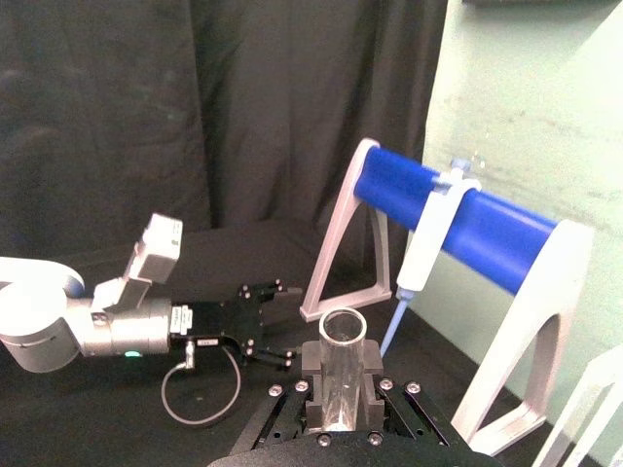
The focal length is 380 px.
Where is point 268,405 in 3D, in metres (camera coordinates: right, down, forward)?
(-0.014, 0.056, 0.125)

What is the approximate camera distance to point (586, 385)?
0.295 m

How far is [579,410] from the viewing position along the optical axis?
30.9 cm

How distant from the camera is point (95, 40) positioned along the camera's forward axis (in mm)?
595

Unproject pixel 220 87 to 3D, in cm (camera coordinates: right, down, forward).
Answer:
(-17.1, -27.9, 72.3)

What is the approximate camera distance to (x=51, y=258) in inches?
28.10

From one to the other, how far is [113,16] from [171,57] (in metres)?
0.099

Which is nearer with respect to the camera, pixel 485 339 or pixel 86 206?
pixel 86 206

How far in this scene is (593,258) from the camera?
0.645 metres

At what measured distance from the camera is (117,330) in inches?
14.48

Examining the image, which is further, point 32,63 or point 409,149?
point 409,149

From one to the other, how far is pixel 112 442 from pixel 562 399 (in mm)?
787

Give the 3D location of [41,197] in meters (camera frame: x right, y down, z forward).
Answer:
(-0.468, -0.065, 0.660)

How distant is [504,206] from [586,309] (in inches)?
18.58

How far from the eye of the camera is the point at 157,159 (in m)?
0.713

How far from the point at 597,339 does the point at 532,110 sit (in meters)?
0.420

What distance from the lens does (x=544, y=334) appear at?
370 millimetres

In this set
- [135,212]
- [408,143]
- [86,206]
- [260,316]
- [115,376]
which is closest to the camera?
[260,316]

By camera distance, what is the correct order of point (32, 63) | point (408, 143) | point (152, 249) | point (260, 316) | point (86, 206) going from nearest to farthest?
1. point (152, 249)
2. point (260, 316)
3. point (32, 63)
4. point (86, 206)
5. point (408, 143)

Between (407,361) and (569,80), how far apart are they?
537 millimetres

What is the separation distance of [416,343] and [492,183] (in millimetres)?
409

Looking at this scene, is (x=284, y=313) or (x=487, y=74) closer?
(x=284, y=313)

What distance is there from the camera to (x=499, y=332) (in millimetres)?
334
